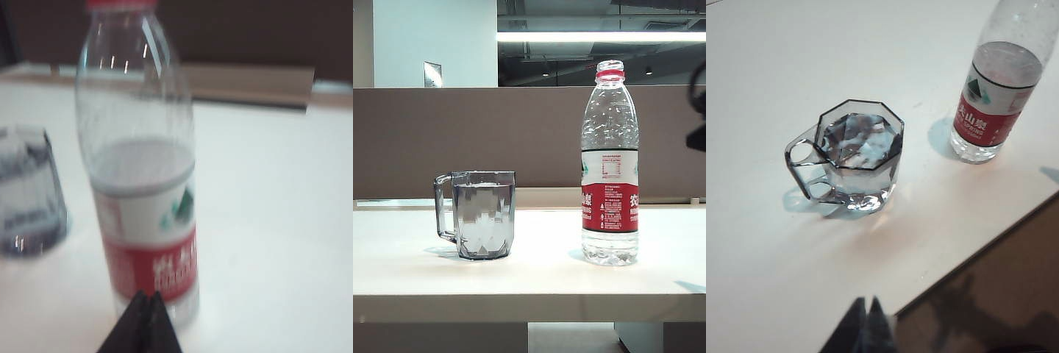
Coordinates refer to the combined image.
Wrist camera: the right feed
Tell me if the bottle at (1000, 88) is beyond 56cm from the camera. Answer in JSON.
=> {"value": false}
How much further from the lens than the mug at (858, 151) is the spot at (1015, 139) in cm? Answer in JSON.
=> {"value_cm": 11.5}
Which is nearer in depth, the spot at (1032, 61) or the spot at (884, 122)? Answer in JSON.
=> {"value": "spot at (1032, 61)"}
depth from camera for the spot at (927, 43)
Answer in cm. Answer in JSON.
=> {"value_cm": 52.0}
Say the depth of the spot at (1049, 270). Answer in cm. Answer in JSON.
=> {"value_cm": 81.2}
What's the depth to the spot at (995, 109) in cm? Answer in JSON.
=> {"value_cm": 32.3}
I'd like the distance from the camera to the spot at (772, 174). Answer in cm. Answer in JSON.
=> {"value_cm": 39.6}
